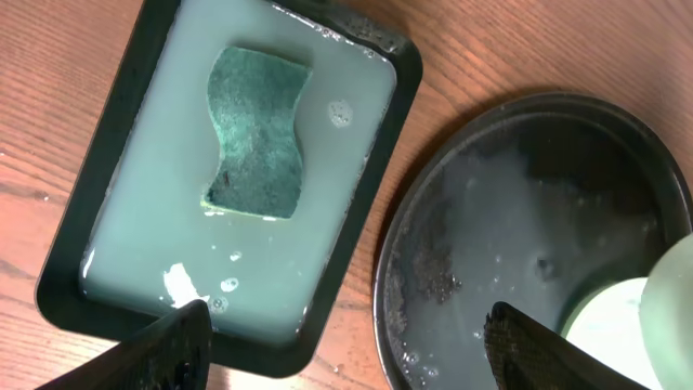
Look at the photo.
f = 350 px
What is the two-direction offset between the gripper axis and the green sponge at pixel (258,133)? (Unit: inches) Answer in JSON. Use signs: + is right and up.
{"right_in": -2.5, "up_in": 0.1}
how far is the hand from the rectangular green tray at pixel (142,218) at the finger tips
(Unit: inches) Answer in JSON.
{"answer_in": 8.8}
